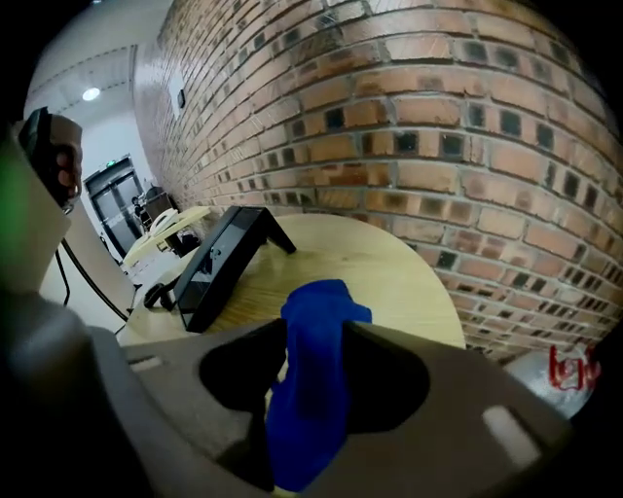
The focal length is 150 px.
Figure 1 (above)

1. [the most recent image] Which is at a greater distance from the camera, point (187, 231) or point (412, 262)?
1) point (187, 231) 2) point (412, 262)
1) point (187, 231)
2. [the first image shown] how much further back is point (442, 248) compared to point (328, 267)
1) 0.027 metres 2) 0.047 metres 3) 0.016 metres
2) 0.047 metres
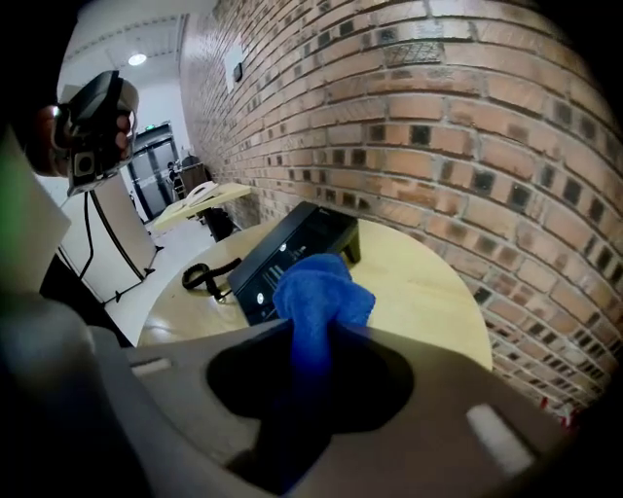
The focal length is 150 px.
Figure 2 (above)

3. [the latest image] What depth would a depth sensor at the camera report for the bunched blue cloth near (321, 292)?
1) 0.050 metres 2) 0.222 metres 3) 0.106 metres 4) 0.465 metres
3) 0.106 metres
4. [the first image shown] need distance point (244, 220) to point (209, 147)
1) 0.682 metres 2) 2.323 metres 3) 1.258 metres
1) 0.682 metres
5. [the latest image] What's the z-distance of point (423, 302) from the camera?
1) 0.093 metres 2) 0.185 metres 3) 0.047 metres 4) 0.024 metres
2) 0.185 metres
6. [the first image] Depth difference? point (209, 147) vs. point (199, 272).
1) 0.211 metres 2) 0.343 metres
2) 0.343 metres
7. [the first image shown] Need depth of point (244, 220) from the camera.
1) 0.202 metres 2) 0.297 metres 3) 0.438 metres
1) 0.202 metres
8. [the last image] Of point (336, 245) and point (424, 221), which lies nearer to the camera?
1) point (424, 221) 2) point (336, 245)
2) point (336, 245)
